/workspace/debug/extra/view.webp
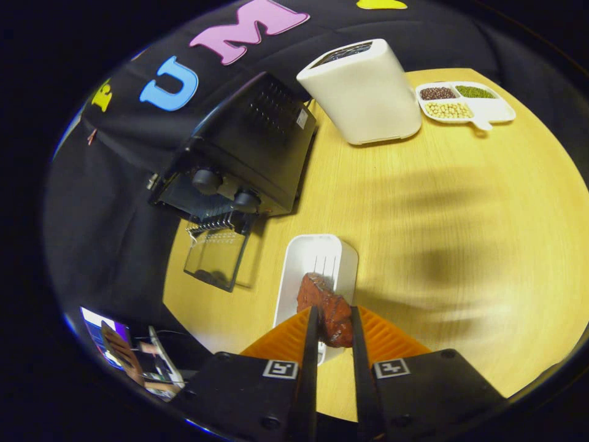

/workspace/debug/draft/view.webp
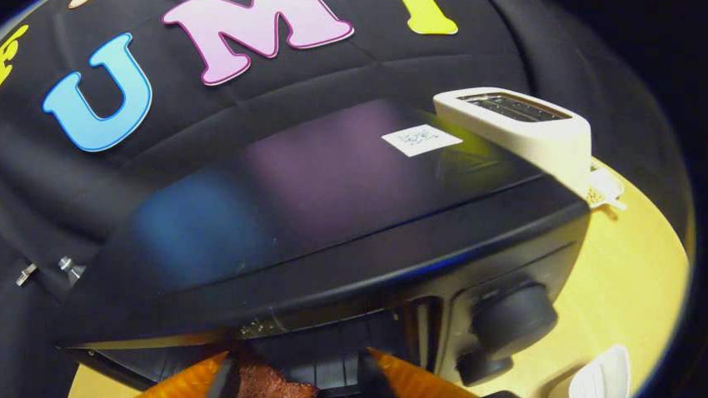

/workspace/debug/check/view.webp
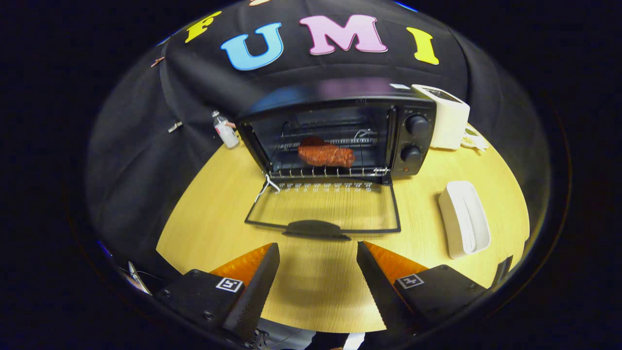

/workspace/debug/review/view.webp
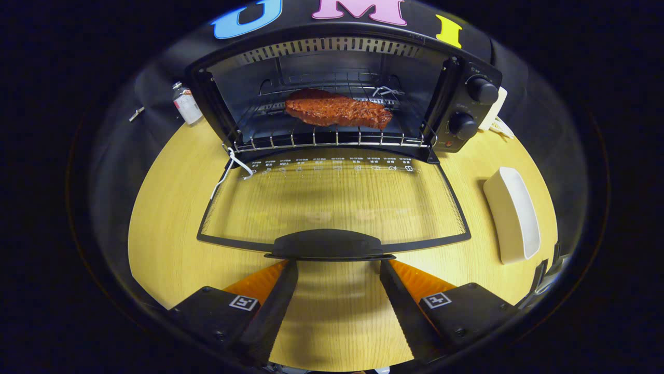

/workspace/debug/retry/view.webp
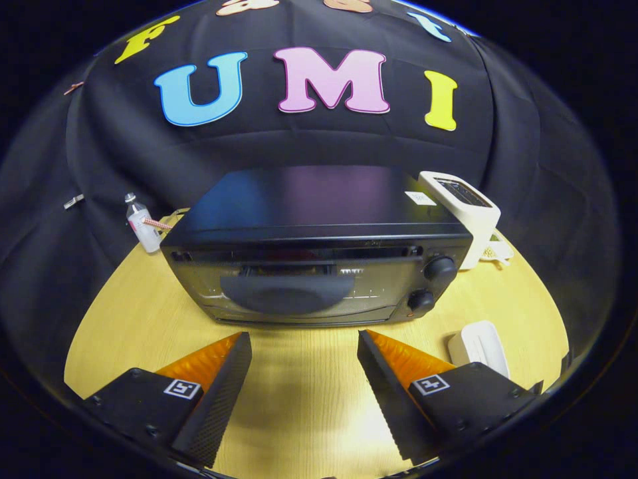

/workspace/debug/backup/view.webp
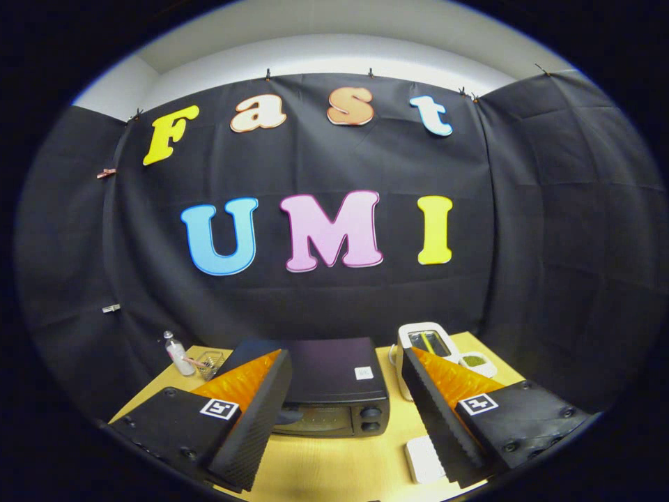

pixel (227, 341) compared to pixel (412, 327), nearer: pixel (412, 327)
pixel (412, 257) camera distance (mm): 853
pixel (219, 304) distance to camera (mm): 805
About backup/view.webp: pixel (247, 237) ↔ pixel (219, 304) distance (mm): 326
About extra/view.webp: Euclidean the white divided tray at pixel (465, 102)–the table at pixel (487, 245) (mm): 245
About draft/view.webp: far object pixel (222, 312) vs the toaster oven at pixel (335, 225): toaster oven at pixel (335, 225)
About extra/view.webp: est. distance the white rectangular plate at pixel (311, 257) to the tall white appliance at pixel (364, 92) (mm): 244
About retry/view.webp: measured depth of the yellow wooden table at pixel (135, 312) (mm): 291
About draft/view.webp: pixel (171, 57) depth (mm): 423
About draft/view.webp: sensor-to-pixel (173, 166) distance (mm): 531
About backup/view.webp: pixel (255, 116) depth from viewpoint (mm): 777
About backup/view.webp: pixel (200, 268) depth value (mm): 793
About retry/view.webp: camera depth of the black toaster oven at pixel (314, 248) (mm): 171
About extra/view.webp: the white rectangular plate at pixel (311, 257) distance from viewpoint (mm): 253
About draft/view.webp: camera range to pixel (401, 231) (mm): 81
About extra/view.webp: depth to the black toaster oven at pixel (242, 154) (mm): 237
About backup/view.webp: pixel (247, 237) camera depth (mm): 807
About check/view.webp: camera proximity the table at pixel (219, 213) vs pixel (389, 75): table at pixel (219, 213)
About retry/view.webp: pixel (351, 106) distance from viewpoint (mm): 595
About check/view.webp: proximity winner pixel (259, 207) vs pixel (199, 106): pixel (259, 207)
